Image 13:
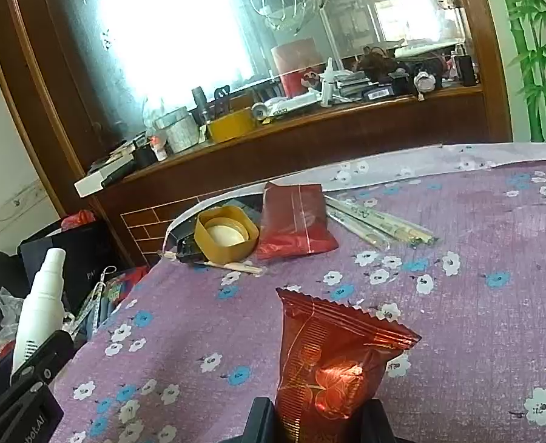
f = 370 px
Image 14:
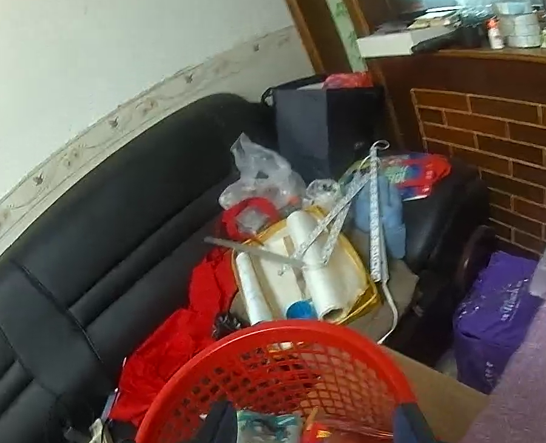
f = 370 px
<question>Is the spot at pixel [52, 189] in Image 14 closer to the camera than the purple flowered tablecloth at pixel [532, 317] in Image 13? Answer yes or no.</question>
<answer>No.</answer>
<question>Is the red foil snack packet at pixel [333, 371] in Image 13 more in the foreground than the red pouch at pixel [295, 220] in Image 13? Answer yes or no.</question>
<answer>Yes.</answer>
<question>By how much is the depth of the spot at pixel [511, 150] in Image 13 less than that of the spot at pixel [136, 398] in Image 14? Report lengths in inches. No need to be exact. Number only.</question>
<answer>12</answer>
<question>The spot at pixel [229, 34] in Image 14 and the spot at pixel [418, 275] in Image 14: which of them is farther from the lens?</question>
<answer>spot at pixel [229, 34] in Image 14</answer>
